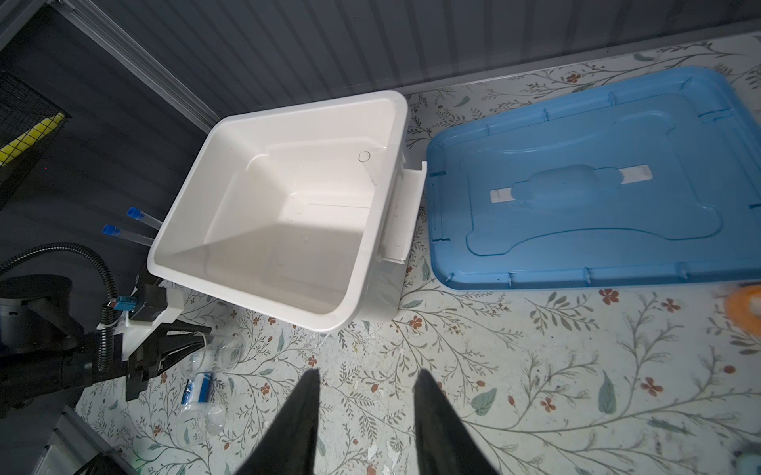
In order to align with the white bin @ [286, 231], should the arm translate left or right? Left.
would 23 inches of forward travel leave the gripper short of the white bin @ [286, 231]
(yes/no) No.
